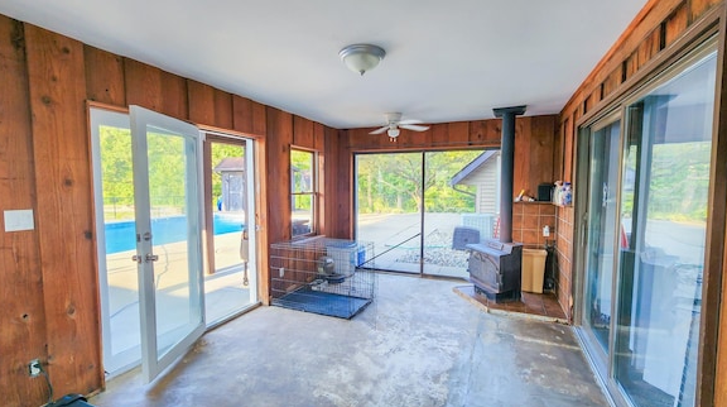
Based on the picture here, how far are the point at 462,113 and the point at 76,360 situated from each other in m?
4.47

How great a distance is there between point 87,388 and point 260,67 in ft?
8.76

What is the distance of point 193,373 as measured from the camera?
2.58m

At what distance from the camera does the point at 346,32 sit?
2.02 metres

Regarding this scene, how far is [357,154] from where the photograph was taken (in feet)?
18.4

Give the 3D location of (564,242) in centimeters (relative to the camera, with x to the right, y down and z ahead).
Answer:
(233, 44, 369)

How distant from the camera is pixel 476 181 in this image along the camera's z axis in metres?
5.10

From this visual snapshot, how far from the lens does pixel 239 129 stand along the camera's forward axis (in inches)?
139

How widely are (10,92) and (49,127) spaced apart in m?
0.24

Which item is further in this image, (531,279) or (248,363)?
(531,279)

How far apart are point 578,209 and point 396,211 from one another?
2.89 metres

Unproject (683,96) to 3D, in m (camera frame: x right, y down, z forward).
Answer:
(1.56, -0.52, 1.55)

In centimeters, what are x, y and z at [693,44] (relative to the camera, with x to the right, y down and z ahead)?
(140, -67, 135)

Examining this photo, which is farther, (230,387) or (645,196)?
(230,387)

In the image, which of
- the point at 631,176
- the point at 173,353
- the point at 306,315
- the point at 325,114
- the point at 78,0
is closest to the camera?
the point at 78,0

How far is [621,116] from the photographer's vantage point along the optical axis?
2.22 metres

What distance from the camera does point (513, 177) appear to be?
4.02 metres

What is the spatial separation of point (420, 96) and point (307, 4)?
6.49 feet

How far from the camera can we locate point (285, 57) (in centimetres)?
244

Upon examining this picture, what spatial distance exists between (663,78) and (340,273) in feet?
13.3

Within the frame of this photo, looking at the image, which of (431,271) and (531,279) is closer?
(531,279)

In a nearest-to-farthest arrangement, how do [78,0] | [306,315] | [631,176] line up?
1. [78,0]
2. [631,176]
3. [306,315]

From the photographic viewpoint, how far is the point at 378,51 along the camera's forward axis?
7.35 ft
